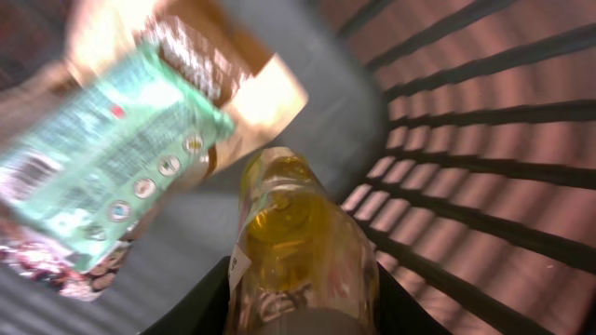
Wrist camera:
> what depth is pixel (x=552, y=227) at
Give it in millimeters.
Roughly 128 mm.
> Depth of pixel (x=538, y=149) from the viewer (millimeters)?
Roughly 151 mm.
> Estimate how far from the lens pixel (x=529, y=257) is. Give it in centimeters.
It's about 12.7 cm away.
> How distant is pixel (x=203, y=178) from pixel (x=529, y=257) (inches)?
Estimated: 7.5 in.
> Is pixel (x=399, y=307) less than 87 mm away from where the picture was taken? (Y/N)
Y
